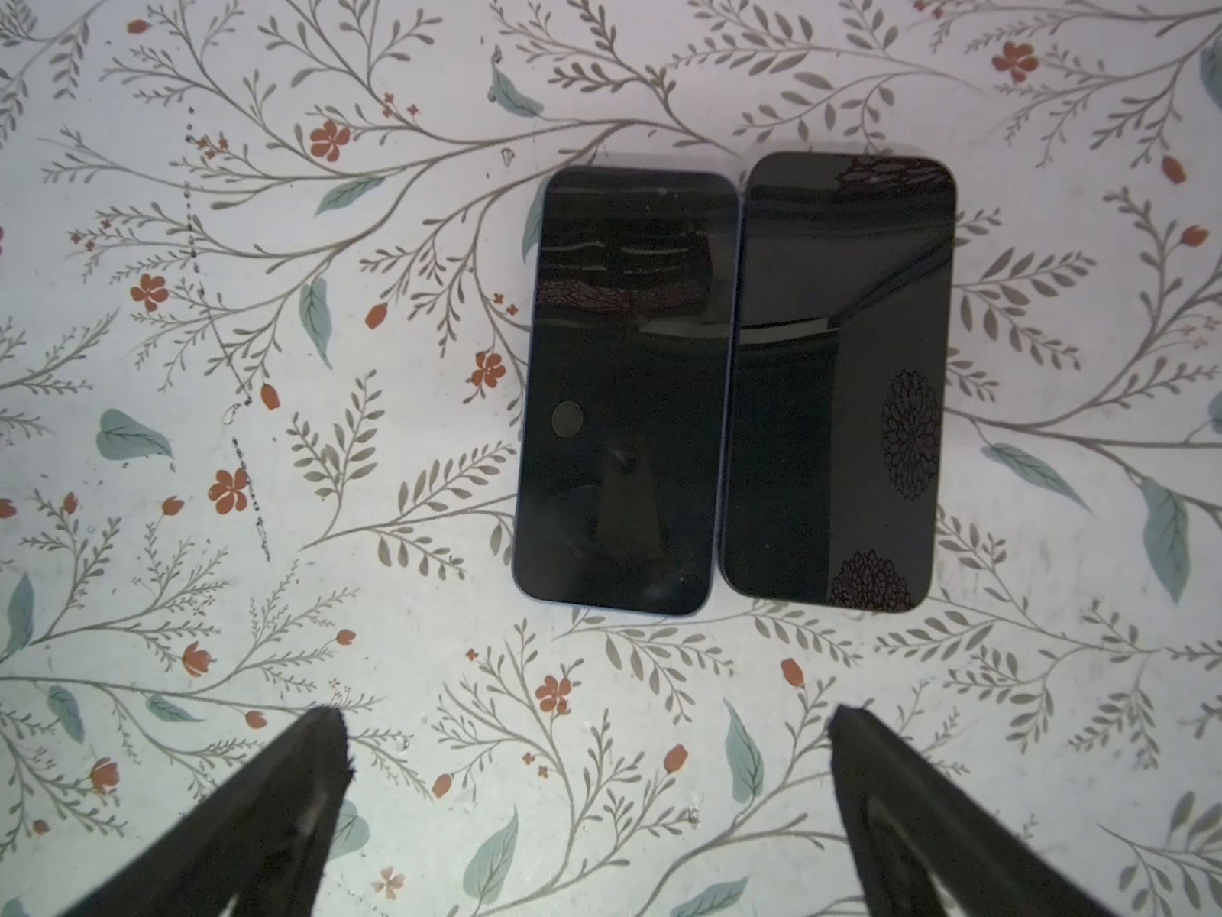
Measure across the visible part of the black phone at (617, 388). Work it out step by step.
Physical size: about 7.1 cm
Opposite edges: (528, 381), (724, 397)
Size in the image = sqrt((724 - 528)^2 + (397 - 381)^2) = 197 px
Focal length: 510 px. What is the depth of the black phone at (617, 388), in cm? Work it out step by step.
Depth = focal length * physical size / size in the image = 510 * 7.1 / 197 = 18.4 cm
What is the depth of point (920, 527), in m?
0.177
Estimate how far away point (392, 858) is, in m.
0.188
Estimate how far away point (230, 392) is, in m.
0.201
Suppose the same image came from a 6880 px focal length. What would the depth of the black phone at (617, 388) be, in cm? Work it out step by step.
Depth = focal length * physical size / size in the image = 6880 * 7.1 / 197 = 248.0 cm
